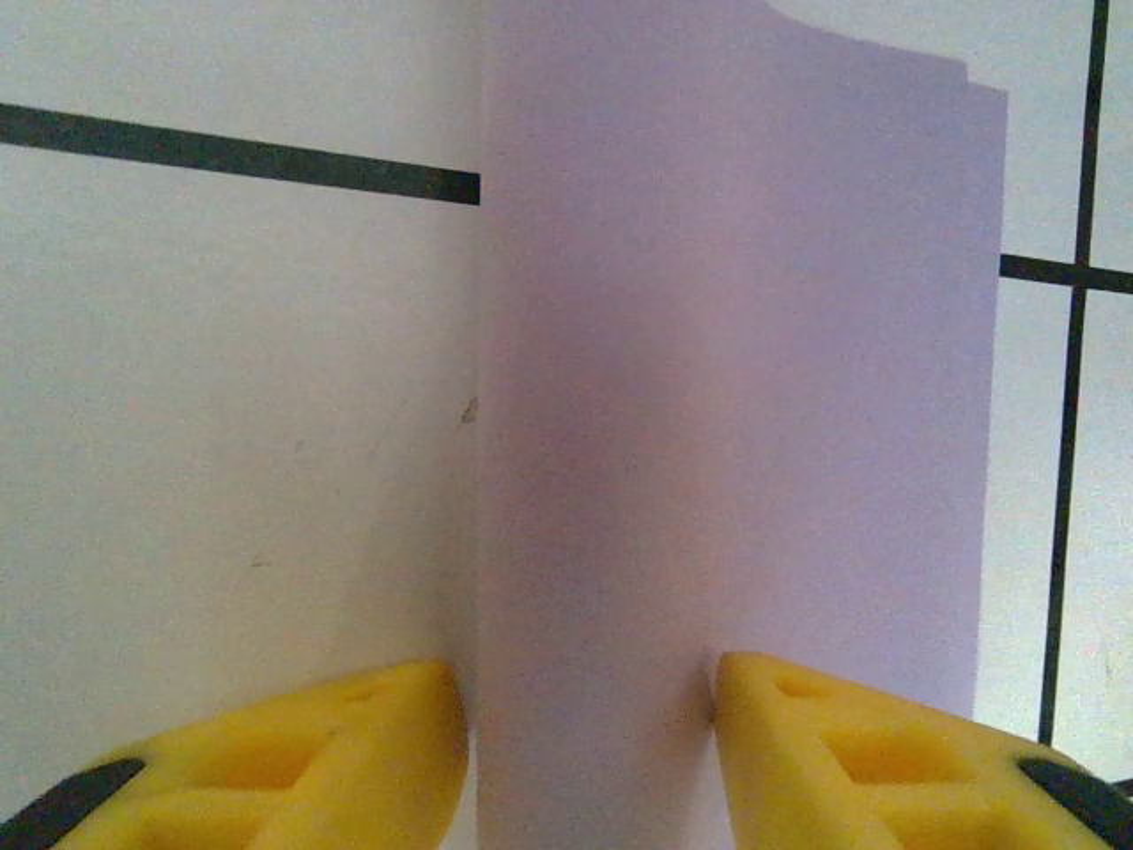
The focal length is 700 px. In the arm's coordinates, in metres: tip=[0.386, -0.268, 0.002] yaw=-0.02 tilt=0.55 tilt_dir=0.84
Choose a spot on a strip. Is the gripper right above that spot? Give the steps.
Strip: at (29, 128)
Spot straight below the gripper: (573, 684)
Offset right in the image ≈ -0.058 m
Offset up in the image ≈ 0.064 m
Image right, in the arm's axes = (cos(yaw), sin(yaw)) = (cos(-0.02), sin(-0.02)) = (1.000, -0.020)
Image up, in the arm's axes = (-sin(yaw), cos(yaw)) = (0.020, 1.000)
Move = offset right * image right + offset up * image up = -0.058 * (1.000, -0.020) + 0.064 * (0.020, 1.000) = (-0.057, 0.065) m
Goal = tip + move = (0.386, -0.268) + (-0.057, 0.065) = (0.329, -0.203) m
Length of the move = sqrt((-0.057)^2 + 0.065^2) = 0.086 m
Lined up (within 0.02 m)? 0.086 >= 0.02, so no
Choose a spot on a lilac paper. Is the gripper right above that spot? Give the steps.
Lilac paper: at (740, 202)
Spot straight below the gripper: (573, 684)
Offset right in the image ≈ 0.022 m
Offset up in the image ≈ 0.064 m
Image right, in the arm's axes = (cos(yaw), sin(yaw)) = (cos(-0.02), sin(-0.02)) = (1.000, -0.020)
Image up, in the arm's axes = (-sin(yaw), cos(yaw)) = (0.020, 1.000)
Move = offset right * image right + offset up * image up = 0.022 * (1.000, -0.020) + 0.064 * (0.020, 1.000) = (0.023, 0.064) m
Goal = tip + move = (0.386, -0.268) + (0.023, 0.064) = (0.409, -0.204) m
Length of the move = sqrt(0.023^2 + 0.064^2) = 0.068 m
Lined up (within 0.02 m)? 0.068 >= 0.02, so no
